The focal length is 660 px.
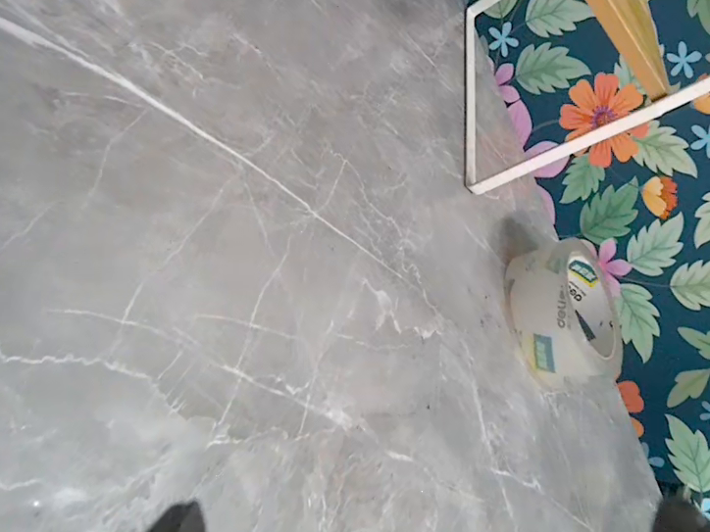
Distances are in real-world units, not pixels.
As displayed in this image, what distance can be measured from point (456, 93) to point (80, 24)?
0.33 meters

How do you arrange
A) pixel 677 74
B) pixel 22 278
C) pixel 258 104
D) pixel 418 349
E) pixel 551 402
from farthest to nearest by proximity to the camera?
pixel 677 74 → pixel 551 402 → pixel 418 349 → pixel 258 104 → pixel 22 278

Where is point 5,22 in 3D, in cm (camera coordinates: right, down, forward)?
(-13.0, -8.8, 25.6)

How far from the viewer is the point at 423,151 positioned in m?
0.46

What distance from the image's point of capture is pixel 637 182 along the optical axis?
2.060 feet

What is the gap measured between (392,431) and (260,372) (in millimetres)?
90

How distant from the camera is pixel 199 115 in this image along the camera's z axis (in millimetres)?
315

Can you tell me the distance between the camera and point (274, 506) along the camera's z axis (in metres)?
0.29

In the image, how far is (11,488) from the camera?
0.731 ft

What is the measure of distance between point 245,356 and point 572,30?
0.49 m

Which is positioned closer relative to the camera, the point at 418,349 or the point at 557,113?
the point at 418,349

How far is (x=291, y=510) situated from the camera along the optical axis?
0.30m

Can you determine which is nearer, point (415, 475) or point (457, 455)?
point (415, 475)

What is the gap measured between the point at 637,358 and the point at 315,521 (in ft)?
1.58

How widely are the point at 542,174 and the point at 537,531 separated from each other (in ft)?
1.18

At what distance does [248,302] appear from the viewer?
309mm

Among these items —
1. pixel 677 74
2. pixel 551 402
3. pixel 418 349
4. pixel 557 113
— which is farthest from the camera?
pixel 557 113

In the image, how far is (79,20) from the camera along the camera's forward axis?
280mm

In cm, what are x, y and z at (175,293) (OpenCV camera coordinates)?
(-7.1, 0.8, 28.2)

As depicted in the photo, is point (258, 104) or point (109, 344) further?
point (258, 104)

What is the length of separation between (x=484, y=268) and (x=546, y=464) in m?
0.14

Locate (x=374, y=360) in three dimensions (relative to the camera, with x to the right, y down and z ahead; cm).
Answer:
(1.2, 4.5, 36.4)

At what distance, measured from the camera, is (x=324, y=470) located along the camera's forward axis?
1.041 ft
